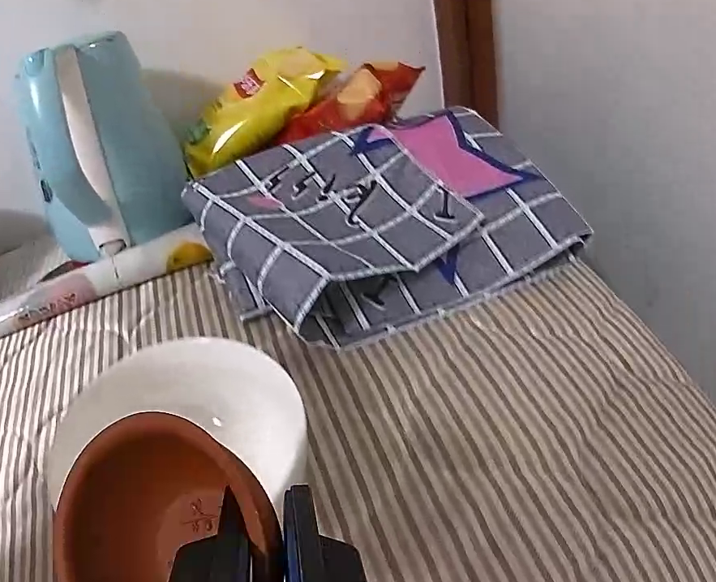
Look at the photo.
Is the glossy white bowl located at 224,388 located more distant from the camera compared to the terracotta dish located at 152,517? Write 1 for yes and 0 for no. 1
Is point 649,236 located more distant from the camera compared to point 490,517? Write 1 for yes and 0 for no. 1
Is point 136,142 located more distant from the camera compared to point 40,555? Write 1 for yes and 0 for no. 1
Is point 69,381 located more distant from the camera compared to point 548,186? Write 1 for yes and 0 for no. 0
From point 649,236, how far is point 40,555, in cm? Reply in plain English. Looks like 54.5 cm.
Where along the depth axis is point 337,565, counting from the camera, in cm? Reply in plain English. Maybe 8.5 cm.
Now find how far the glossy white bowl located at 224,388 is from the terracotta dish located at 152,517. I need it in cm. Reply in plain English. Estimated: 12.2 cm.
